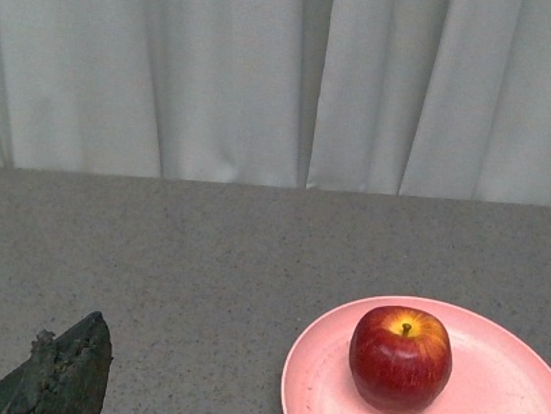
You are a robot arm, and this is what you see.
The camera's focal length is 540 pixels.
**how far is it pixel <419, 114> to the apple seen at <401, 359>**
392 mm

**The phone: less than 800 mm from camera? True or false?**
Can't see any phone

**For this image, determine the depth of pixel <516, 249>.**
647 mm

